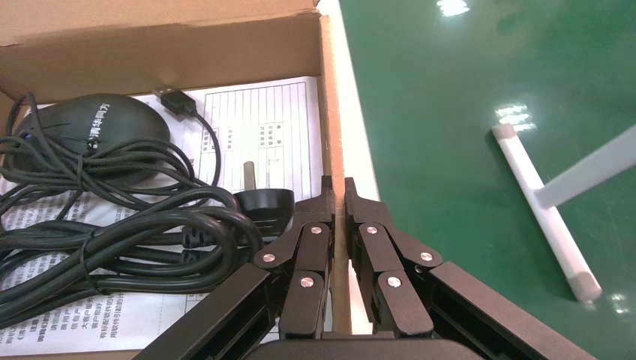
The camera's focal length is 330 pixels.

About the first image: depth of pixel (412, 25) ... 1135 mm
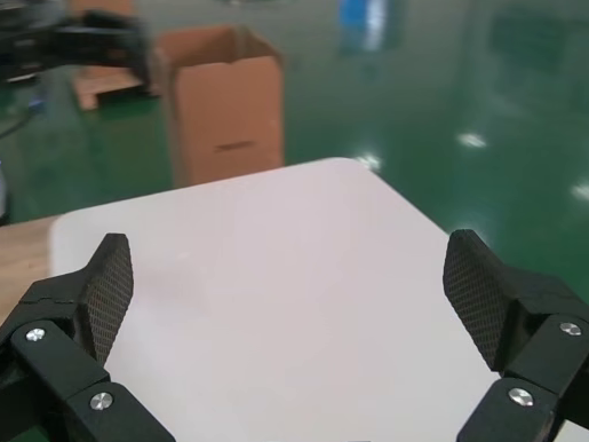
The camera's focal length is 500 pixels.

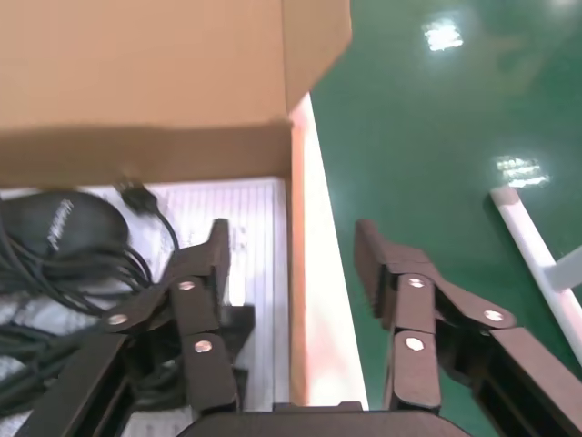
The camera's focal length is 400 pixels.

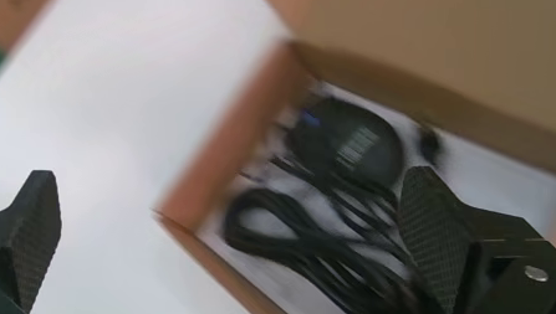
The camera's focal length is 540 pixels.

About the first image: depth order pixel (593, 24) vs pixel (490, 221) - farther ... pixel (593, 24)
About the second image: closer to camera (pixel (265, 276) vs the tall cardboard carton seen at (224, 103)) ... pixel (265, 276)
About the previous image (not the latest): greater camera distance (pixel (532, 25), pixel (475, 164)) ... pixel (532, 25)
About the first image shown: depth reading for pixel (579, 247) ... 849 mm
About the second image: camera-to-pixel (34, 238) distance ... 1895 mm
